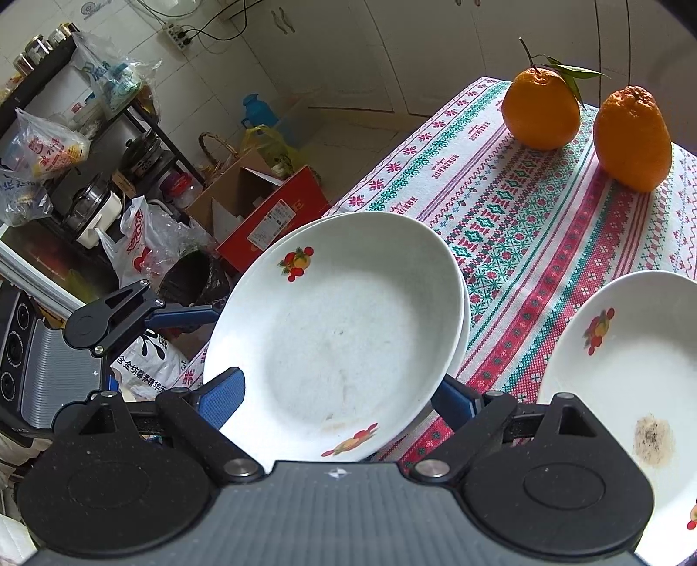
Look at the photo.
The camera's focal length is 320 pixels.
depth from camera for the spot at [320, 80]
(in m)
Seen from the camera, the spot at [320, 80] lies at a depth of 1.28 m.
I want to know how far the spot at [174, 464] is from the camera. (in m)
The z-distance from the camera to the spot at [174, 464] is 0.05 m.
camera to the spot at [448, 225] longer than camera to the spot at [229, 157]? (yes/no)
No.
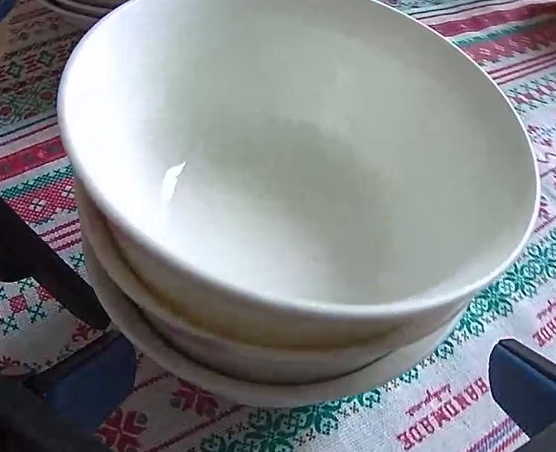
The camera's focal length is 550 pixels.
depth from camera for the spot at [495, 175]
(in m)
Seen from the camera, the spot at [495, 175] lies at a depth of 0.13 m.
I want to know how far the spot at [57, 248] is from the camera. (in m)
The z-distance from the camera to the spot at [57, 248] is 0.20 m.
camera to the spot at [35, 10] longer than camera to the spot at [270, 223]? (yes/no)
Yes.
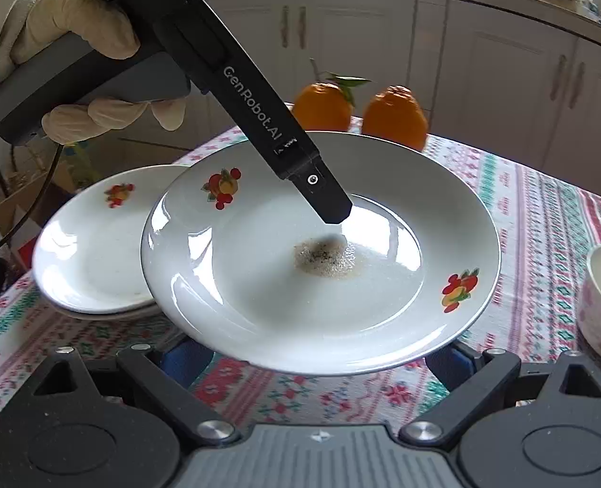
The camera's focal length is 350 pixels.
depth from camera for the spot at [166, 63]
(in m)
Seen from the camera, the spot at [166, 63] lies at a depth of 0.15 m.
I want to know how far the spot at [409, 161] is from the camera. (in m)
The z-distance from the camera to the spot at [409, 161] is 0.19 m.
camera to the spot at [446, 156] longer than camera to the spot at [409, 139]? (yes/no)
Yes.
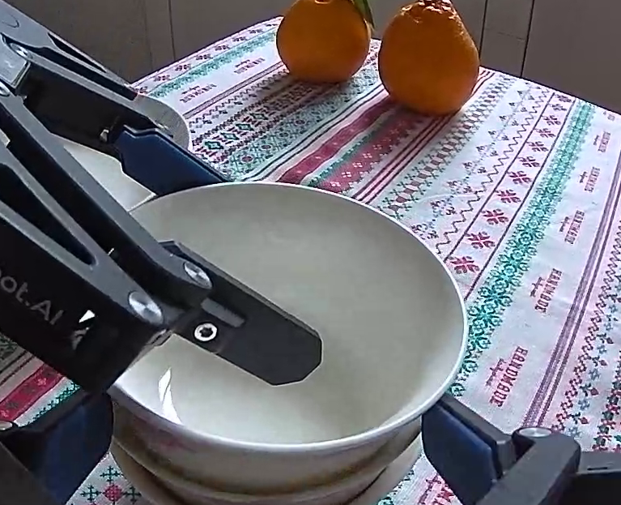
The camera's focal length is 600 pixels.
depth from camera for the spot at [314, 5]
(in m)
Seen from the camera, the spot at [314, 5] lies at a depth of 0.47 m.
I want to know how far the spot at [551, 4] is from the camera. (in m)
The z-distance from the camera to the spot at [551, 4] is 0.95 m.
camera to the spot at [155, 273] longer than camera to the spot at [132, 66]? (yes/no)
No.
